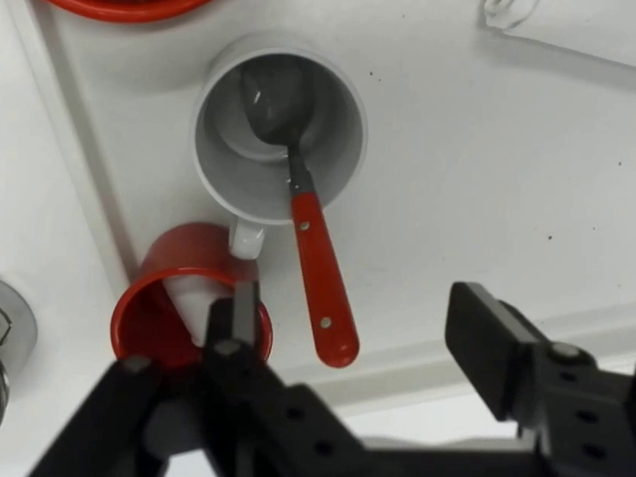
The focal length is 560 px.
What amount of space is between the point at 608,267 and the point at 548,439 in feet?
1.214

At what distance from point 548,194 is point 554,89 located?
69mm

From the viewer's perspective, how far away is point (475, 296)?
0.513 ft

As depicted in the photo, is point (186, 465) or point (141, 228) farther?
point (186, 465)

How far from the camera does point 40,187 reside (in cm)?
34.6

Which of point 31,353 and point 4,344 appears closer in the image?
point 4,344

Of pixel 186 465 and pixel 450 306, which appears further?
pixel 186 465

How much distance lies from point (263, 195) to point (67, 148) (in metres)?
0.127

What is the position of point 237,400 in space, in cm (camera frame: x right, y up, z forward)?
(-1.5, -3.0, 10.3)

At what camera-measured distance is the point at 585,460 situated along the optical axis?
0.293 feet

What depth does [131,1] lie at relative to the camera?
271 millimetres

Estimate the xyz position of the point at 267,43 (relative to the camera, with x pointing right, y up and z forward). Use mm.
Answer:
(-23, 88, 253)

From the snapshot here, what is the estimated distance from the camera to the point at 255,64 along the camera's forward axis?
0.318 meters

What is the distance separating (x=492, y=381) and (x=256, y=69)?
233 millimetres

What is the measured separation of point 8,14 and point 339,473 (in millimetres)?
329

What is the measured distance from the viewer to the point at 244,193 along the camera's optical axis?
11.42 inches

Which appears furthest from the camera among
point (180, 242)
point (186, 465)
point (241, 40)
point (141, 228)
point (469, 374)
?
point (186, 465)

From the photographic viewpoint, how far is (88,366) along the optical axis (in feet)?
1.343

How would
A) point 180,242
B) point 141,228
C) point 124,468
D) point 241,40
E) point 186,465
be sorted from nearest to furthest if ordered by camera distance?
point 124,468 < point 241,40 < point 180,242 < point 141,228 < point 186,465

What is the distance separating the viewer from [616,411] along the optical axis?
0.339 ft

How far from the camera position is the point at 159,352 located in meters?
0.351

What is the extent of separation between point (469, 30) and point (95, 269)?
0.924ft

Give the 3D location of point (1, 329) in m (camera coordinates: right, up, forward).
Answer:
(-0.200, -0.058, 0.334)
